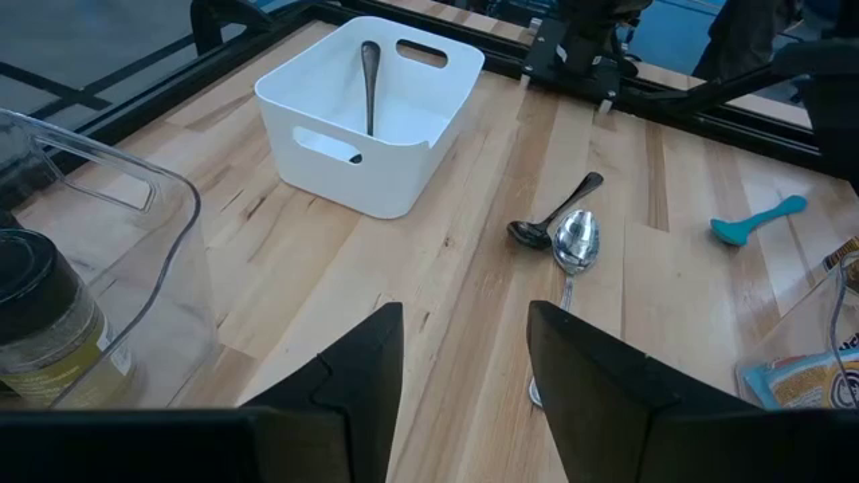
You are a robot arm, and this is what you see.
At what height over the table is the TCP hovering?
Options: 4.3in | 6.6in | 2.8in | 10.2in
6.6in

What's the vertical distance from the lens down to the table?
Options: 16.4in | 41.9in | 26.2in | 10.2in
10.2in

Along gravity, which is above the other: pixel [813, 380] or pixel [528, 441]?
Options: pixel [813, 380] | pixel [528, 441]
pixel [813, 380]

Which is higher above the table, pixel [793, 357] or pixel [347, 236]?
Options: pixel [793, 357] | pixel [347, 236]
pixel [793, 357]

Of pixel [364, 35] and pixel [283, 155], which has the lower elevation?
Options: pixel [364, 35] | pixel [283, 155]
pixel [283, 155]

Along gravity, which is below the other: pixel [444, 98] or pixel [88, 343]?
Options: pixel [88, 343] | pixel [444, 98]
pixel [444, 98]

